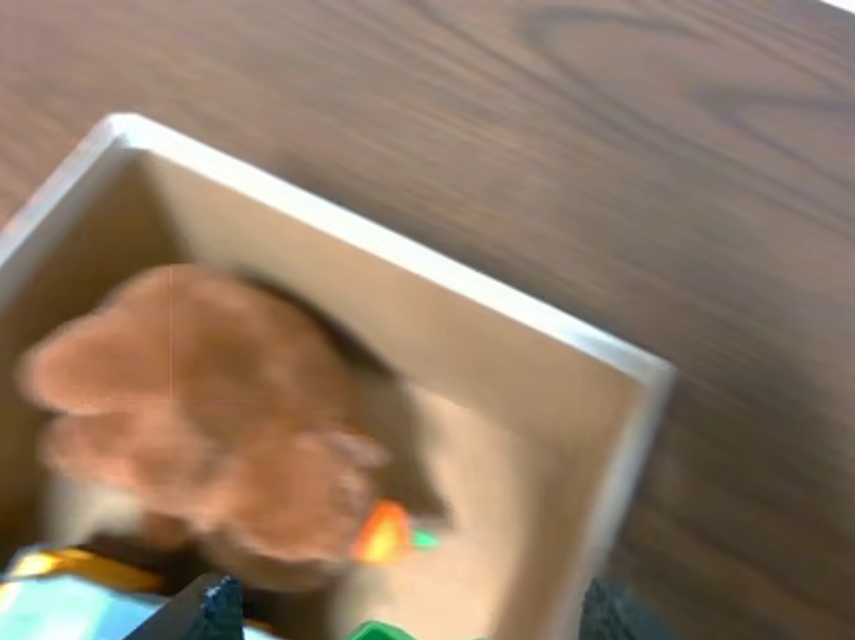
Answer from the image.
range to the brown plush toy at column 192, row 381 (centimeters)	21.1
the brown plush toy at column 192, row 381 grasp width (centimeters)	11.3
